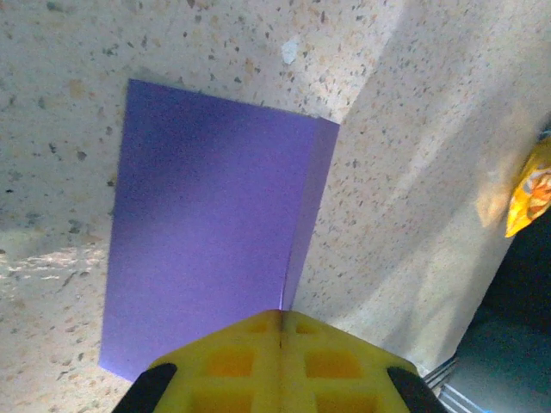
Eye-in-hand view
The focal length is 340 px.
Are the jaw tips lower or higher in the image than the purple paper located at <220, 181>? lower
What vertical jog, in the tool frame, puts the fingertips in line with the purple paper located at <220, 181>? 3.7 cm up
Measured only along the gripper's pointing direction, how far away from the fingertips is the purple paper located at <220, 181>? 1.8 cm
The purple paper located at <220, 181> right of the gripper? no
